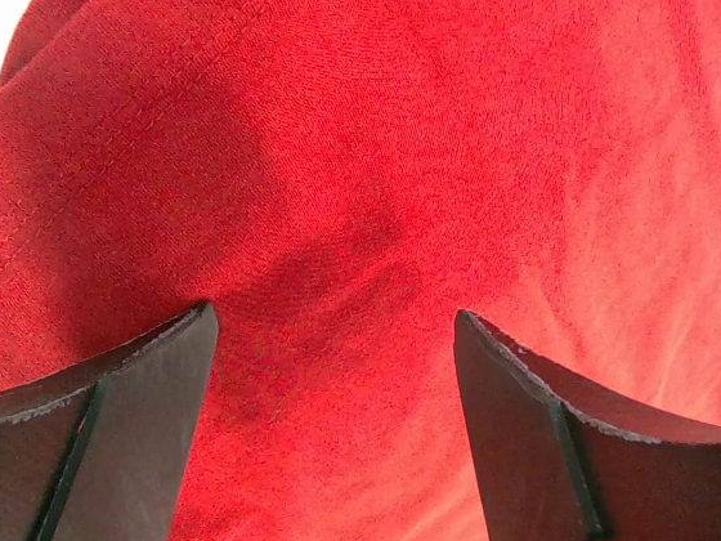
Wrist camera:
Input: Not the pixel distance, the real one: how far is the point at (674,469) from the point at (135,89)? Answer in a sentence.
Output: I get 12.1 cm.
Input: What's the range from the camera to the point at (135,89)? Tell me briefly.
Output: Looks like 11.3 cm.
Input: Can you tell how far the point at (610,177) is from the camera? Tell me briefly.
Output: Estimated at 19.0 cm.
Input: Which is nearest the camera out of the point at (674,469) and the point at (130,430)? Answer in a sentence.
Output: It looks like the point at (674,469) is nearer.
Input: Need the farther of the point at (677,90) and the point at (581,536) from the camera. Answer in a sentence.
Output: The point at (677,90) is farther.
